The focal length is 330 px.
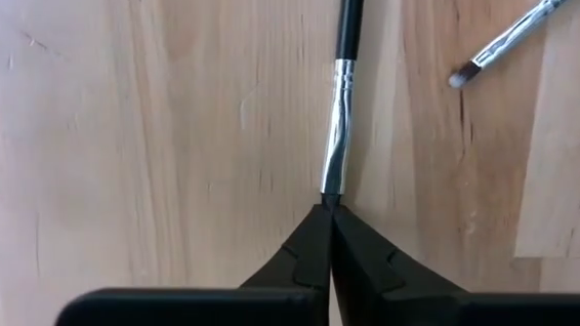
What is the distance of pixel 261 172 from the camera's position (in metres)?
0.10

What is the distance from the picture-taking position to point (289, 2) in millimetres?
97

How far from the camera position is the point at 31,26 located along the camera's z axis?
0.10 metres

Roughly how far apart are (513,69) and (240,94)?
8.3 centimetres

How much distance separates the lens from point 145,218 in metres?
0.11

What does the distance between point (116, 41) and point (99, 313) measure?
0.09m

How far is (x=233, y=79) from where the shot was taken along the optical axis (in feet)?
0.33

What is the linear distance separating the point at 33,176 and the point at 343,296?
4.10 inches

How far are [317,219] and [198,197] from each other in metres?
0.04

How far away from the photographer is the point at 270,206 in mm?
107

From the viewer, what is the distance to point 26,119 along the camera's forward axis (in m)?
0.10

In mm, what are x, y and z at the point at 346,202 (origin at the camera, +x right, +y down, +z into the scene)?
(18, 13, 106)

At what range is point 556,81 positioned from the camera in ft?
0.32

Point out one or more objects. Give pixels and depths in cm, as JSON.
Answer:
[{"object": "black-handled brush", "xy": [340, 95], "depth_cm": 9.9}]

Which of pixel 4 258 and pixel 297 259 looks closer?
pixel 297 259

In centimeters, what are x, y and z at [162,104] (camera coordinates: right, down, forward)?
(-3.9, -1.8, 10.3)

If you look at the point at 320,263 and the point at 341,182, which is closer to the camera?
the point at 320,263
